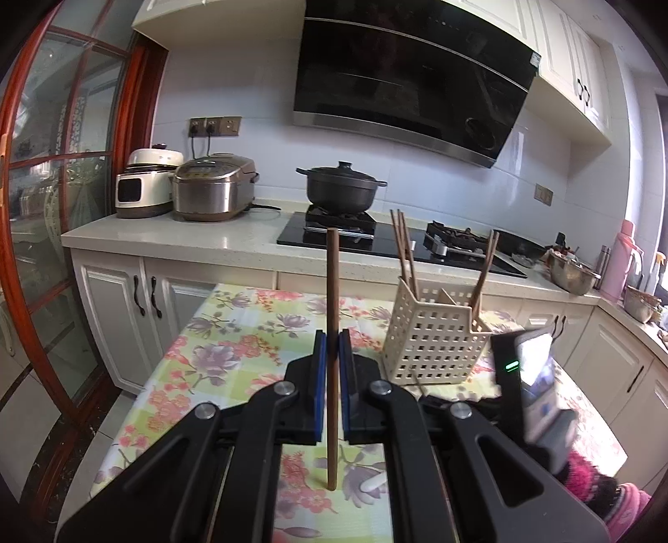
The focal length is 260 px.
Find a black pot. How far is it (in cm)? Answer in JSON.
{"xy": [342, 191], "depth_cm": 72.3}
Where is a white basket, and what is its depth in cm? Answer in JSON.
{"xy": [434, 343], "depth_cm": 32.7}
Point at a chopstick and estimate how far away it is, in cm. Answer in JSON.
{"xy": [332, 234], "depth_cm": 11.6}
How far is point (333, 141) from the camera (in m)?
0.992
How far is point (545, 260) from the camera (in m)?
0.999
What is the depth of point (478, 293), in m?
0.369
